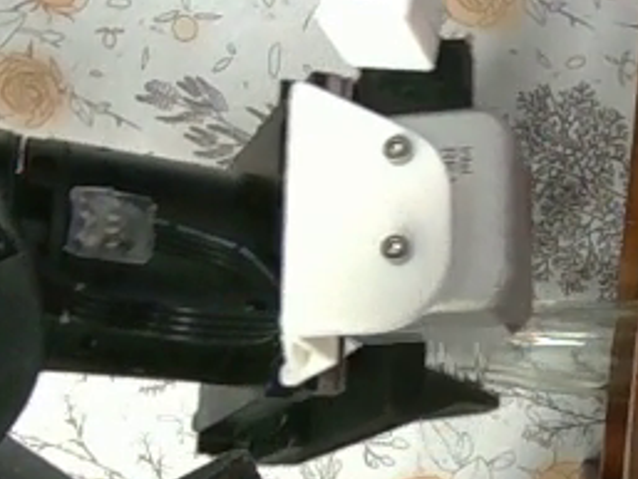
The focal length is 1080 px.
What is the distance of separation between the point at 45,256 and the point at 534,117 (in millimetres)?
202

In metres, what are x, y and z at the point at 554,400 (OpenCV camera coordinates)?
(0.089, 0.061, 0.401)

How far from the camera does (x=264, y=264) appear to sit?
266 millimetres

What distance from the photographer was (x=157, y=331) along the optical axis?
0.889 ft

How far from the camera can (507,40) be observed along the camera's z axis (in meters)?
0.400

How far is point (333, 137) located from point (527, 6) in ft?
0.678

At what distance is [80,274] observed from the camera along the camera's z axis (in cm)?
26.5

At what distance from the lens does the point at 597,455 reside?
1.299 ft

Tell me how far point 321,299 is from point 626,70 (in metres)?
0.223

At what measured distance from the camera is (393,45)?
21.0cm

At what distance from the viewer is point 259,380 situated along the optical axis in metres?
0.276

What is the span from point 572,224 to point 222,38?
14.6 cm

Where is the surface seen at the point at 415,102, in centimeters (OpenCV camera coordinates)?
(2.0, -2.7, 21.9)

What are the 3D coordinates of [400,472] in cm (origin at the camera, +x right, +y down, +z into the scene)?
(3.2, 9.0, 41.4)

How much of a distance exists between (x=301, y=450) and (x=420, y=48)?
133mm

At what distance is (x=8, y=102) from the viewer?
0.442m

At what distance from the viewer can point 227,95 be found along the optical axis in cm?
42.3
